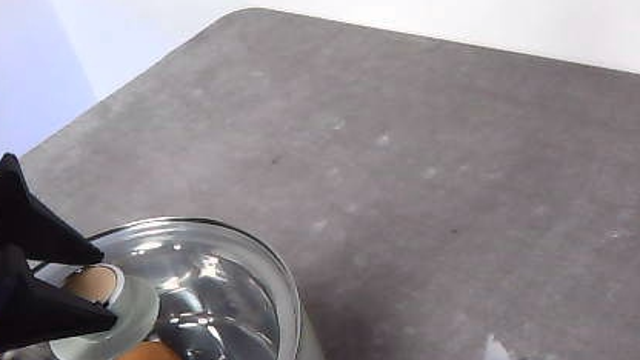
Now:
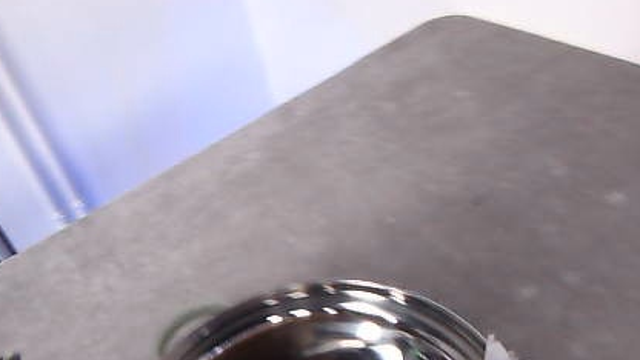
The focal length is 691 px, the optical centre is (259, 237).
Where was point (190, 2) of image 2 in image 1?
[2, 25]
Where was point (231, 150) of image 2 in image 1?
[53, 149]
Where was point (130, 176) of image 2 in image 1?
out of view
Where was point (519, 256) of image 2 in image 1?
[311, 197]
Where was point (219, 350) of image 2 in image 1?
hidden
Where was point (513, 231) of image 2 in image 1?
[305, 179]
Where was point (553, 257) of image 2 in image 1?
[337, 194]
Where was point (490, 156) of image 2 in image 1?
[283, 121]
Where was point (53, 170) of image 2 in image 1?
out of view
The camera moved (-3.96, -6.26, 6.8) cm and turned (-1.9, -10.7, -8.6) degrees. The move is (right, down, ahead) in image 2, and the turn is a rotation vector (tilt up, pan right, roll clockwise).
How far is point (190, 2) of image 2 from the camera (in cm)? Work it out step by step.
Same point in image 1: (2, 25)
Lens distortion: small
Without the rotation = (2, 25) rotated by (1.9, 10.7, 8.6) degrees = (173, -16)
Disparity in y = -16 - 2 = -18 px
Pixels from centre = -16 - 237 = -253 px
Depth = (focal length × move down - pixels from centre × move ahead) / disparity = (691 × (-6.26) - (-253) × 6.8) / (-18) = (-4325.66 - (-1720.4)) / (-18) = -2605.26 / (-18) = 144.7 cm
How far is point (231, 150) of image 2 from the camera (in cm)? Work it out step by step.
Same point in image 1: (53, 149)
Lens distortion: small
Without the rotation = (53, 149) rotated by (1.9, 10.7, 8.6) degrees = (203, 110)
Disparity in y = 110 - 150 = -40 px
Pixels from centre = 110 - 237 = -127 px
Depth = (focal length × move down - pixels from centre × move ahead) / disparity = (691 × (-6.26) - (-127) × 6.8) / (-40) = (-4325.66 - (-863.6)) / (-40) = -3462.06 / (-40) = 86.6 cm
